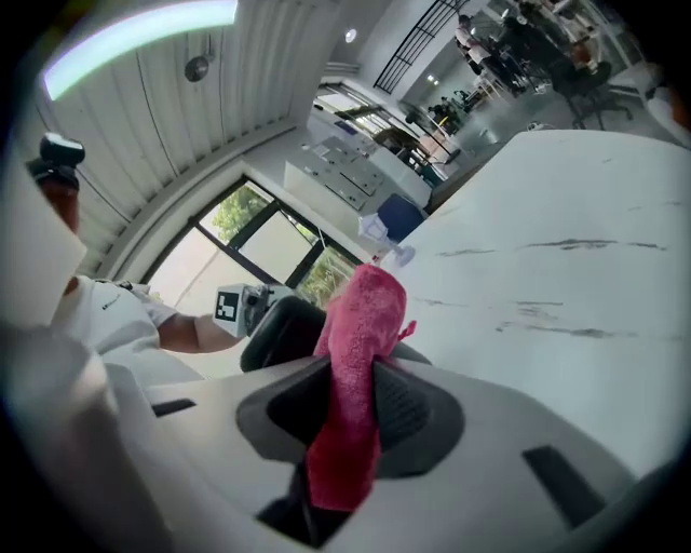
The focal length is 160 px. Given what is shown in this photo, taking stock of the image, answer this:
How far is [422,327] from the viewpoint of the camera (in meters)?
0.27

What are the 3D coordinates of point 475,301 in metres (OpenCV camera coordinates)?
(0.186, 0.041, 0.209)

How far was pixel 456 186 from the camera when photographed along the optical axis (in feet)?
5.67

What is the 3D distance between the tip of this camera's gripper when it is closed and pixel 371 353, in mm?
27

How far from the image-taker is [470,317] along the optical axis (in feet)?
0.66

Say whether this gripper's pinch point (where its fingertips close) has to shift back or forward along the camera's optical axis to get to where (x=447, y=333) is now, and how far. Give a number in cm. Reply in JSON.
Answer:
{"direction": "forward", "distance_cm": 11.3}

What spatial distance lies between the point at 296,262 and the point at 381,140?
2.97 meters

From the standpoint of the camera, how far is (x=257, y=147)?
1.75m

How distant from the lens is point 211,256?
60.26 inches

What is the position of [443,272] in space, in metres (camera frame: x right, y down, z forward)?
(0.192, -0.003, 0.317)

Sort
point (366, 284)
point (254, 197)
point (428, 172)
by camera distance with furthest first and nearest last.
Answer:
point (428, 172), point (254, 197), point (366, 284)

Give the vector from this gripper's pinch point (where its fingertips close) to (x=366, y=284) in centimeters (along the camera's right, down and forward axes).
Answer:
(1.7, -4.6, 0.3)

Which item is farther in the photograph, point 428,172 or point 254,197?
point 428,172

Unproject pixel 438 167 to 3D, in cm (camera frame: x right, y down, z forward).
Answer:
(164.2, -200.7, 253.5)

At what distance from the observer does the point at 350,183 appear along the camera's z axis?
1.63 metres

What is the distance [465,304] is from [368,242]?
5.542 feet

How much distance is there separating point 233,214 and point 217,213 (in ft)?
0.73

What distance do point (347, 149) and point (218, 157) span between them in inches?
63.26

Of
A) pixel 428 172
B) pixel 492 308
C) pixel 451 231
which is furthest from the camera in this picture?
pixel 428 172

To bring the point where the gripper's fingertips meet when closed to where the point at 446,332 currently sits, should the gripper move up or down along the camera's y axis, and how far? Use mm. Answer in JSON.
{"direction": "down", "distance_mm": 36}

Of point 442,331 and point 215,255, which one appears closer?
point 442,331

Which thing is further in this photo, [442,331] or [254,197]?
[254,197]

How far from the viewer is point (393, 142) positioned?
8.891 ft

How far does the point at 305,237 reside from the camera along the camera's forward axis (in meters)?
2.27

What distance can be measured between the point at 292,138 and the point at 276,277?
2.15 metres

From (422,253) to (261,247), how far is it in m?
2.01

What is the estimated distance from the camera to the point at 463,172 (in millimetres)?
1714
